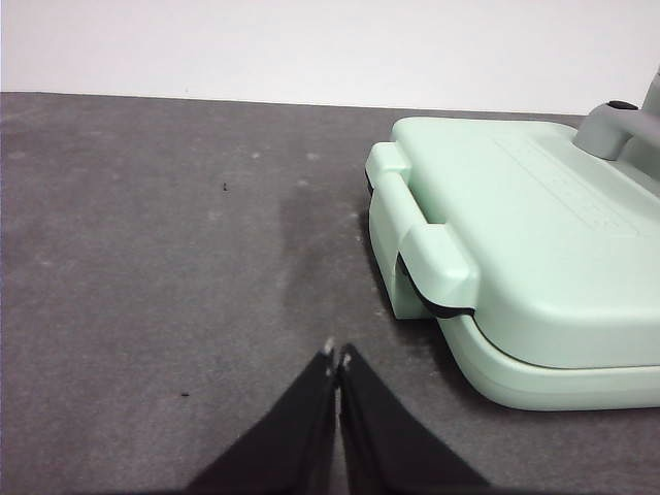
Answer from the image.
Prompt: Now determine: the surface at [333, 400] or the surface at [542, 164], which is farther from the camera?
Response: The surface at [542, 164].

Prompt: i need the depth for the surface at [258, 464]
Spell it out.
Response: Seven centimetres.

Prompt: Quick one: depth of the surface at [622, 406]? Spell it out.
Response: Twenty-four centimetres.

Prompt: what depth is the surface at [169, 33] at
Spell it out.
Response: Sixty-two centimetres.

Prompt: Q: distance between the surface at [258, 464] and the surface at [596, 324]? Spell it out.
Response: Seventeen centimetres.

